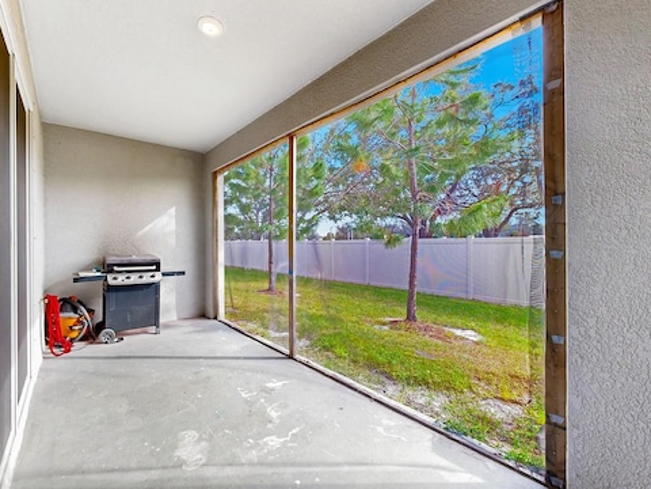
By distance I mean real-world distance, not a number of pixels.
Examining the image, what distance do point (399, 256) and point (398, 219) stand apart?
0.88ft

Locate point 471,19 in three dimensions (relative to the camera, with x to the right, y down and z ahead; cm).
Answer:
(79, -125, 200)

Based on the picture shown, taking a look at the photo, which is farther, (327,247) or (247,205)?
(247,205)

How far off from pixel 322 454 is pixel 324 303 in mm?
1474

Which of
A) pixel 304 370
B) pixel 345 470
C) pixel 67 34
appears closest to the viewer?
pixel 345 470

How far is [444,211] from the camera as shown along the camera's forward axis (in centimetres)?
230

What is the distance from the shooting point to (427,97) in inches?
93.8

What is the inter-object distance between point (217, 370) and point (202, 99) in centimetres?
271

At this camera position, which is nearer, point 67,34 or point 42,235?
point 67,34

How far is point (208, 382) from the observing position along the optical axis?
2.84 metres

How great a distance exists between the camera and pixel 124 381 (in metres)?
2.78

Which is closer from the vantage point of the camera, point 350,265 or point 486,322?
point 486,322

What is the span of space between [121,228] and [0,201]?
10.5 ft

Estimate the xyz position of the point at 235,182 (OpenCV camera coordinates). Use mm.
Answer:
(-1305, -879, 4757)

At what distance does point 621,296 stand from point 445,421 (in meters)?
1.27

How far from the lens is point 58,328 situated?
11.3 feet

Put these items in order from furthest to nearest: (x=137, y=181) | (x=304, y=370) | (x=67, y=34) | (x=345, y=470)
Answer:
(x=137, y=181)
(x=304, y=370)
(x=67, y=34)
(x=345, y=470)

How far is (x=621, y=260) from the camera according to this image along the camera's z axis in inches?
61.7

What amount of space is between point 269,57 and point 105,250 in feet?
11.3

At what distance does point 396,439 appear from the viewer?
2166 millimetres

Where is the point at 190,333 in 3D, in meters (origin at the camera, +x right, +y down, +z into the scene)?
(-1.80, 1.18, 4.36)

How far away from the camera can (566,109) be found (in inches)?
67.3

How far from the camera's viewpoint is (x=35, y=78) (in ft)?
9.40
